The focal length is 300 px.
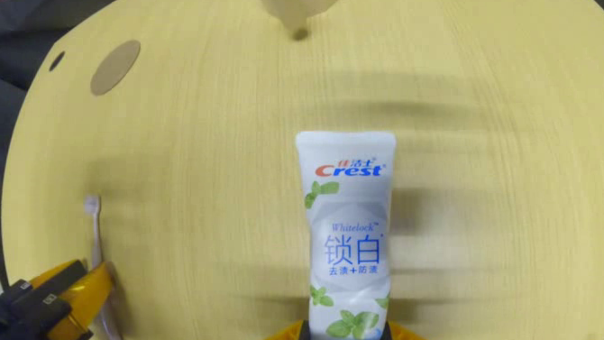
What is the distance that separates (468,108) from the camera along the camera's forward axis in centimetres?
17.5

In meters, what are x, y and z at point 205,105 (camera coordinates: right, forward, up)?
(-0.077, 0.227, 0.062)

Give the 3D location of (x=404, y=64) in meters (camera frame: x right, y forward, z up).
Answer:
(0.071, 0.197, 0.091)

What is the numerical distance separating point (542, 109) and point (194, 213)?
0.265 metres

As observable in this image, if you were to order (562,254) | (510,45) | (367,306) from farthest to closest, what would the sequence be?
(510,45) > (562,254) > (367,306)

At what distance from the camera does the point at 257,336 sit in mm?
161

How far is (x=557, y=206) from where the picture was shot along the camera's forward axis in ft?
0.457

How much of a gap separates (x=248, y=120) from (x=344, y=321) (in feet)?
0.533

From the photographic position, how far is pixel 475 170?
16.1 cm

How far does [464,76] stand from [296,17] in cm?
13.7

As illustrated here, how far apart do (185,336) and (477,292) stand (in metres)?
0.204

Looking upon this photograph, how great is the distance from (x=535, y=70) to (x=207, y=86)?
0.875 ft

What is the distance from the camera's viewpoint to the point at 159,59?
0.273 metres

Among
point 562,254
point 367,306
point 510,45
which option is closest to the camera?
point 367,306

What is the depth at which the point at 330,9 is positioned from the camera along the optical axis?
237 millimetres

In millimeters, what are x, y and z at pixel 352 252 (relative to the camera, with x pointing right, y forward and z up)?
(20, 111, -36)

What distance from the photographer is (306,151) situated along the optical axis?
12.2 centimetres

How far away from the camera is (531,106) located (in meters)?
0.164

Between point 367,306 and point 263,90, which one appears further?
point 263,90

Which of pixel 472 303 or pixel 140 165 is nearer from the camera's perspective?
pixel 472 303

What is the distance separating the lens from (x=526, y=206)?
0.145 metres

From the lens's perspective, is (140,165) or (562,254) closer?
(562,254)

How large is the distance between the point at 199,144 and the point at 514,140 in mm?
221
